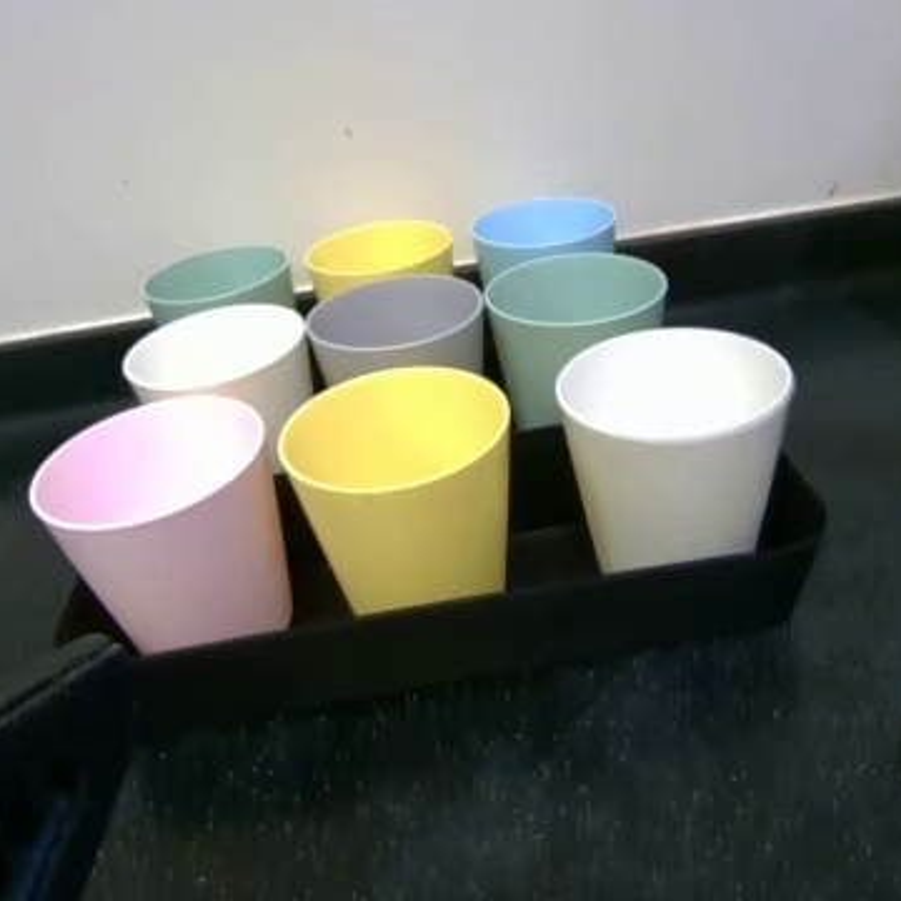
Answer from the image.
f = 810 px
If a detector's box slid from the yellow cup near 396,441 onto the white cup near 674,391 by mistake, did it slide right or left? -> right
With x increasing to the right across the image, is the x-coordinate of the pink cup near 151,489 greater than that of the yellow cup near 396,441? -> no
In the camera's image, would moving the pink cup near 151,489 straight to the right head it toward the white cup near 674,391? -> yes
